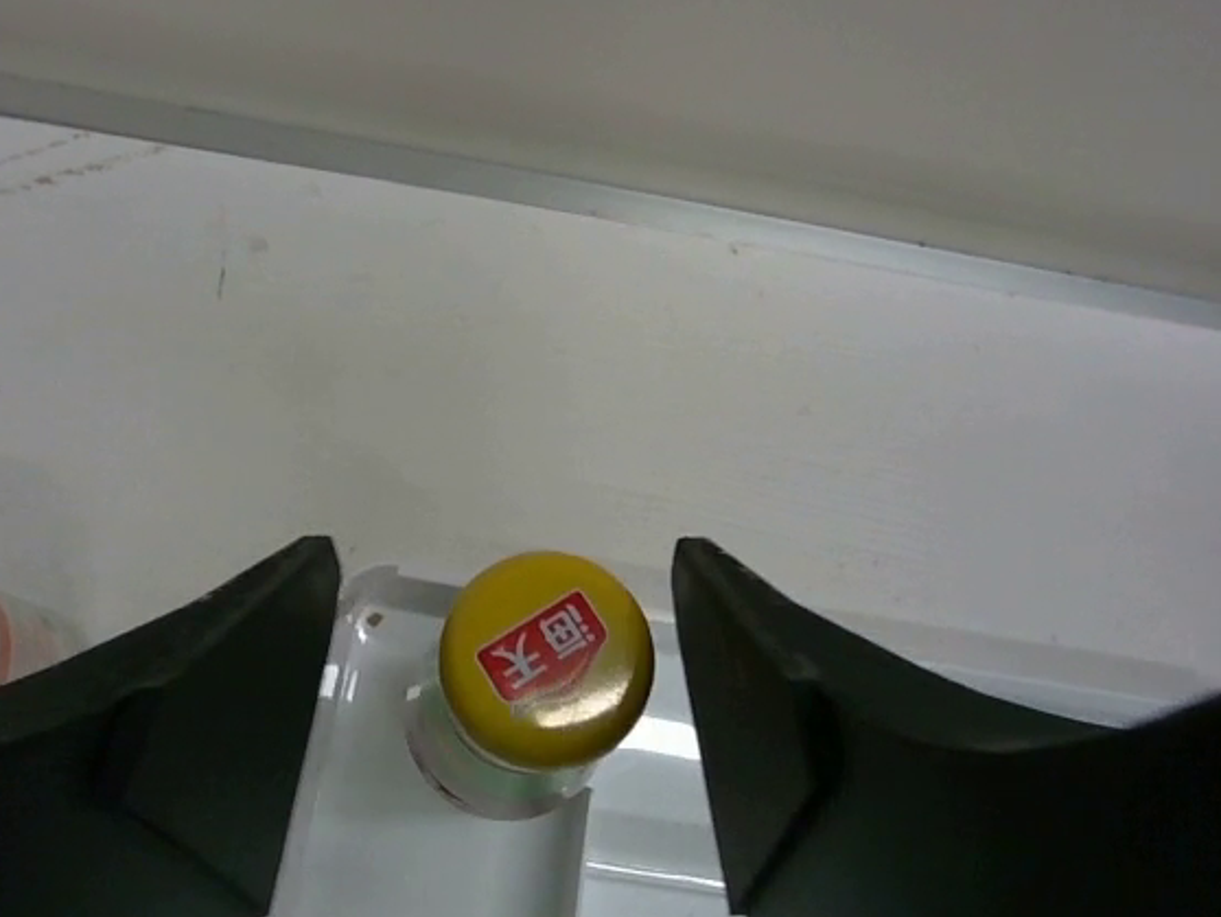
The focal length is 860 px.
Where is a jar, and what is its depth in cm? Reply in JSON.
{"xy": [532, 686], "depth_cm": 12.6}
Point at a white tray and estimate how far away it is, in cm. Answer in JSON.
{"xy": [401, 883], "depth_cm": 28.4}
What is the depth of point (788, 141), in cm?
37.9
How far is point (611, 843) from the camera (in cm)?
29.0
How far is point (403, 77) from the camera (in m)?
0.382
